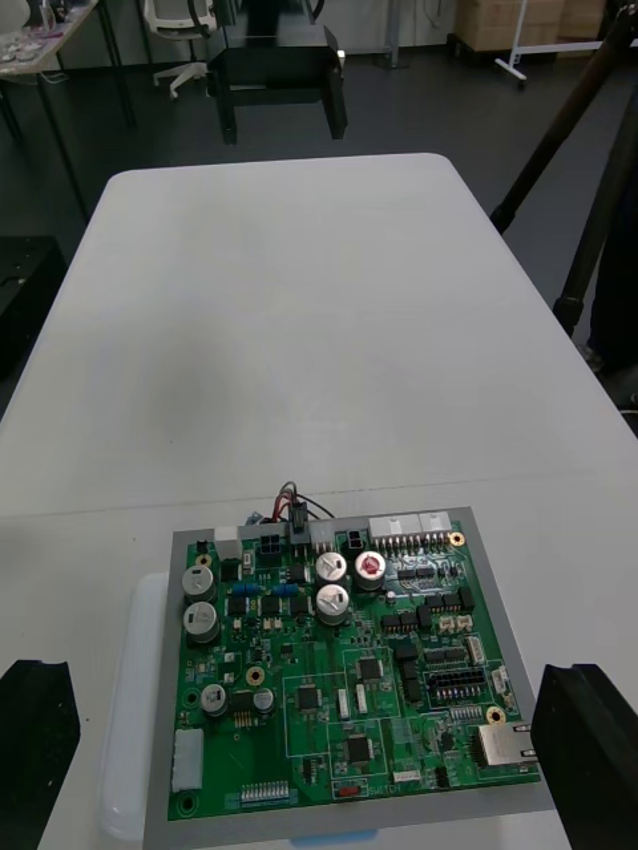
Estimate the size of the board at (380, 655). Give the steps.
Real size: about 17.1 cm
Endpoints: (178, 678), (497, 643)
Size in the image = sqrt((497 - 178)^2 + (678 - 643)^2) = 321 px
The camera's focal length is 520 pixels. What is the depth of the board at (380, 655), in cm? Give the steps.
Distance from the camera = focal length * real size / size in the image = 520 * 17.1 / 321 = 27.7 cm
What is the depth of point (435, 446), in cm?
56.2
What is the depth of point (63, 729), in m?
0.097
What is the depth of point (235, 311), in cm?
74.3
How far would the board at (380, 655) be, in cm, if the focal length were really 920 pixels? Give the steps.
Distance from the camera = focal length * real size / size in the image = 920 * 17.1 / 321 = 49.0 cm
